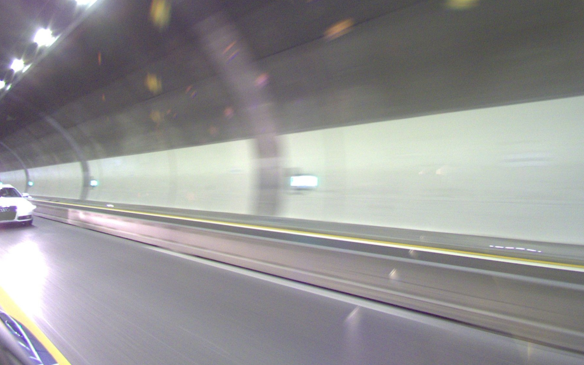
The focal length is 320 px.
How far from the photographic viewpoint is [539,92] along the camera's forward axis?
7.02 meters

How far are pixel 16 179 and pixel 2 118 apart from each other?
19572 millimetres

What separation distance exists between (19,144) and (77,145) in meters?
14.1

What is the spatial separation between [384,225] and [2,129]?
37.8 metres

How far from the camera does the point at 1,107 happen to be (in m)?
24.2

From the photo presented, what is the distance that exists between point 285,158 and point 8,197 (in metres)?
11.4

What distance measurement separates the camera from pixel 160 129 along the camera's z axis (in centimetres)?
1643

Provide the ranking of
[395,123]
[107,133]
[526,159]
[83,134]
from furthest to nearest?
[83,134], [107,133], [395,123], [526,159]

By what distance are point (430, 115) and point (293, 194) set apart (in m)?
5.14

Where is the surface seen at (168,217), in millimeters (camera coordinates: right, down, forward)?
(-5125, 1415, 13289)

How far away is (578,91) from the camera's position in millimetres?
6682

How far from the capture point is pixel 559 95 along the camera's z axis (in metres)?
6.89

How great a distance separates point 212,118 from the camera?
13645mm

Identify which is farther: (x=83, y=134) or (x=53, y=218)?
(x=83, y=134)

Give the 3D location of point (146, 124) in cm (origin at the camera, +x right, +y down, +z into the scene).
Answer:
(-765, -296, 1675)

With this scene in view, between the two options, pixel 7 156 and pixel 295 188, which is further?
pixel 7 156

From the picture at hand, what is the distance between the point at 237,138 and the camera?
13200mm

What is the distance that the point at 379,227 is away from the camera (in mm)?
9204

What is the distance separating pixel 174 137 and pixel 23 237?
835 centimetres

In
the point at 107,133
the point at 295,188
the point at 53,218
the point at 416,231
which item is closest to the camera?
the point at 416,231

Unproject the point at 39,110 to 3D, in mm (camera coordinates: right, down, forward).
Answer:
(-17874, -4957, 22323)

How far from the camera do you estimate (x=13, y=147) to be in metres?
34.6

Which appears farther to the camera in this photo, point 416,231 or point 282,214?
point 282,214
